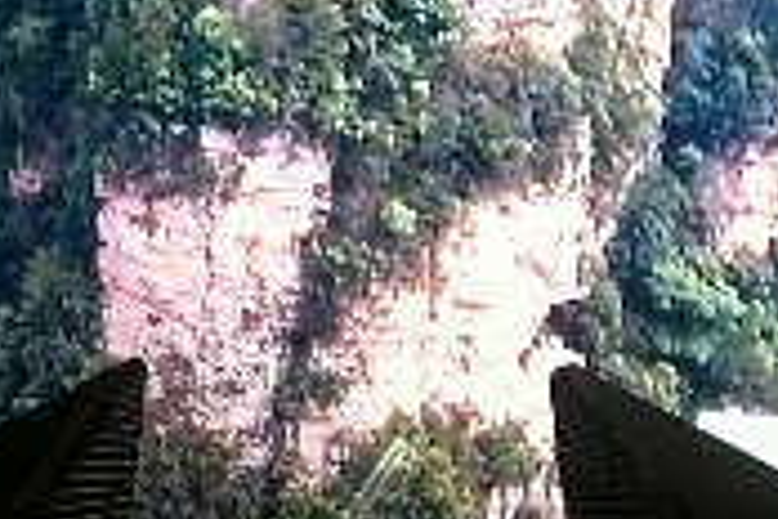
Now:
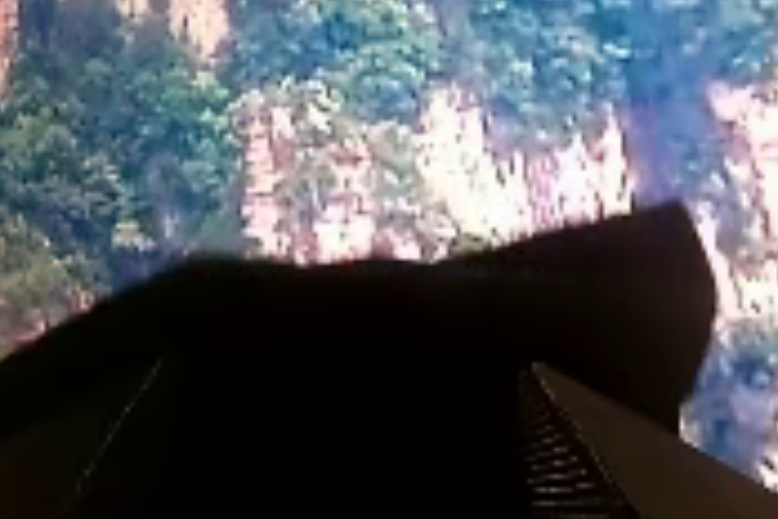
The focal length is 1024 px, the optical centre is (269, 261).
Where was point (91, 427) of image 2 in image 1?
on the gripper
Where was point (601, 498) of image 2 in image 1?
on the gripper
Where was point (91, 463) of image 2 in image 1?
on the gripper
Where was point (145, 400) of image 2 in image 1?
on the gripper
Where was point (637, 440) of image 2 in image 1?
on the gripper
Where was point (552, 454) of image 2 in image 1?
on the gripper
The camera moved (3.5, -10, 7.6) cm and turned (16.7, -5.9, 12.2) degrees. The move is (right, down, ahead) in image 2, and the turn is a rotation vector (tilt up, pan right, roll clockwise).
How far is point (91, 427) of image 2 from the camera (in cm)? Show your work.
Match in image 1: it moves with the camera, so can't triangulate
Depth ≈ 14.1 cm
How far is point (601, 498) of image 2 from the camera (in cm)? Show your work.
Match in image 1: it moves with the camera, so can't triangulate
Depth ≈ 13.4 cm
